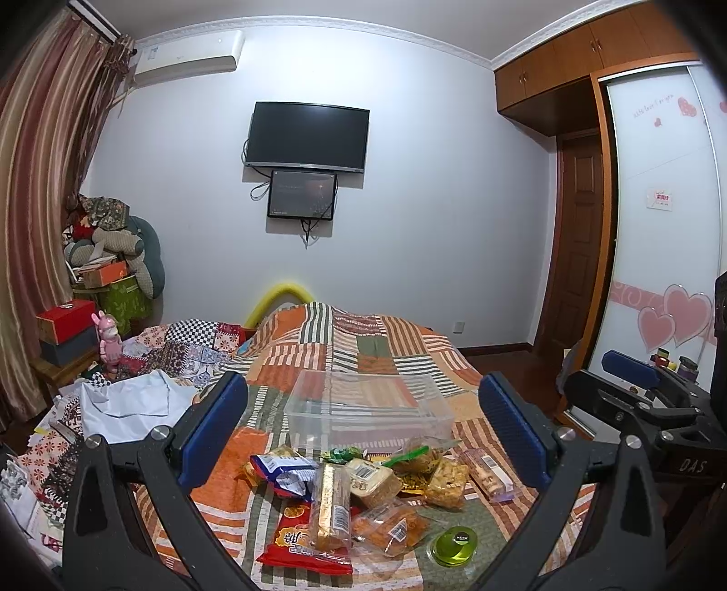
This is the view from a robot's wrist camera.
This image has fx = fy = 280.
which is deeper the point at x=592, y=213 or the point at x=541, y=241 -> point at x=541, y=241
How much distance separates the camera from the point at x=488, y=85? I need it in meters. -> 1.64
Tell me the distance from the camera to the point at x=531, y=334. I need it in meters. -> 2.26
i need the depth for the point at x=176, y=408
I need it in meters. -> 0.58
